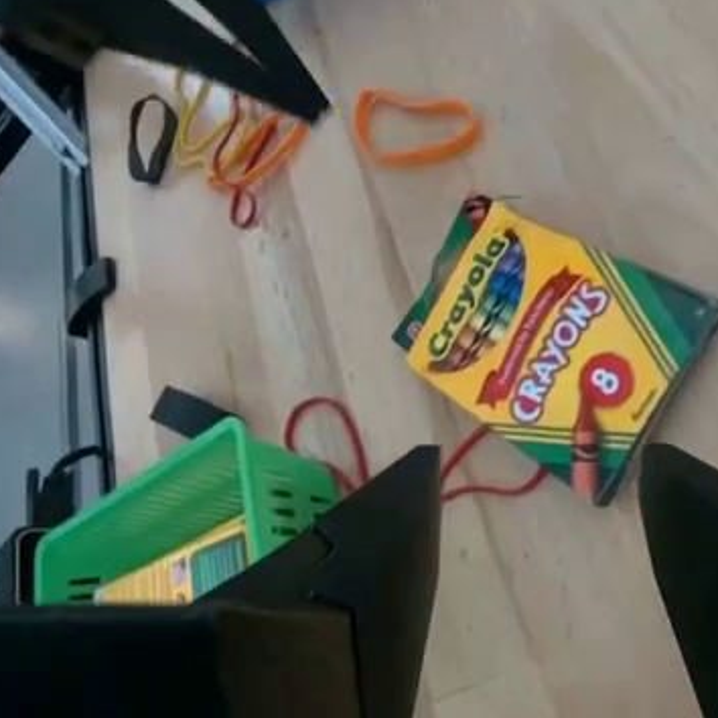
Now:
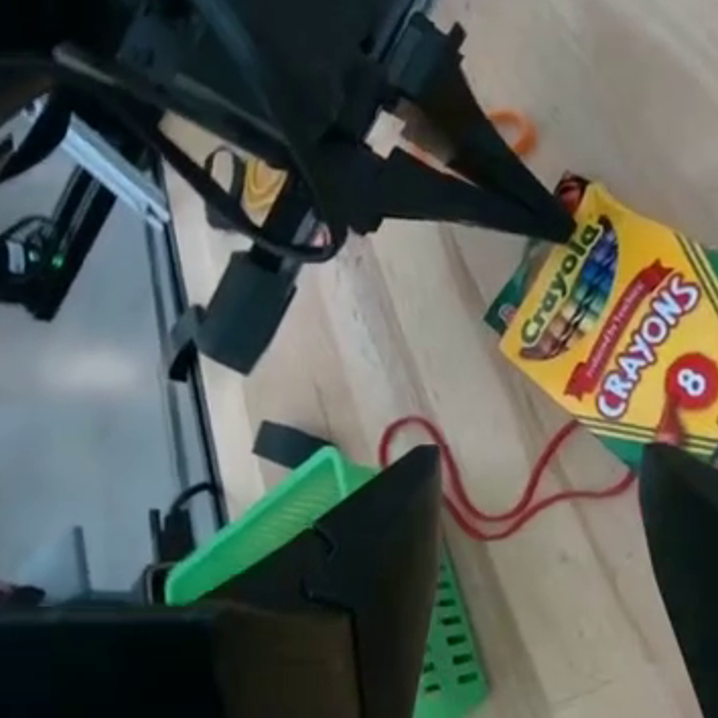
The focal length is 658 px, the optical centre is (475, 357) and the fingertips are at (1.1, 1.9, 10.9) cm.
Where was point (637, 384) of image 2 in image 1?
[551, 388]
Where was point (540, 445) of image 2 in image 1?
[453, 445]
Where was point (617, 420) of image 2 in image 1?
[533, 424]
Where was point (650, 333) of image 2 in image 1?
[561, 337]
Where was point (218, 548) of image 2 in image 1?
[100, 515]
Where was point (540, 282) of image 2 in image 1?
[447, 295]
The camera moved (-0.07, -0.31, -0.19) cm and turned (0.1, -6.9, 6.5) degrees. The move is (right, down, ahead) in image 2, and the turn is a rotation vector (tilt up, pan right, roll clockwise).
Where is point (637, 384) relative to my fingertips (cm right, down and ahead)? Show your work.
Same point in image 1: (551, 388)
Lens distortion: small
Without the rotation = (551, 388) rotated by (-0.1, 6.9, -6.5) degrees = (636, 376)
Disparity in y = 376 - 384 = -8 px, too small to triangulate
Depth by eye: about 21.1 cm
Right of the camera = (x - centre x) * depth / focal length = (637 - 475) * 21.1 / 658 = 5.2 cm
Down from the camera = (y - centre y) * depth / focal length = (384 - 357) * 21.1 / 658 = 0.9 cm
Offset = (right, down, depth) - fingertips = (5.2, 0.9, 21.1) - (1.1, 1.9, 10.9) = (4.1, -1.0, 10.2) cm
Would closing now pinch that exact spot? no
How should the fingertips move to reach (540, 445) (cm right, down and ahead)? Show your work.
Same point in image 1: (453, 445)
Lens distortion: small
Without the rotation = (453, 445) rotated by (-0.1, 6.9, -6.5) degrees = (542, 444)
Disparity in x = 542 - 540 = 2 px, too small to triangulate
Depth by eye: about 24.9 cm
Right of the camera = (x - centre x) * depth / focal length = (540 - 475) * 24.9 / 658 = 2.5 cm
Down from the camera = (y - centre y) * depth / focal length = (445 - 357) * 24.9 / 658 = 3.3 cm
Offset = (right, down, depth) - fingertips = (2.5, 3.3, 24.9) - (1.1, 1.9, 10.9) = (1.4, 1.4, 14.0) cm
Would closing now pinch that exact spot? no
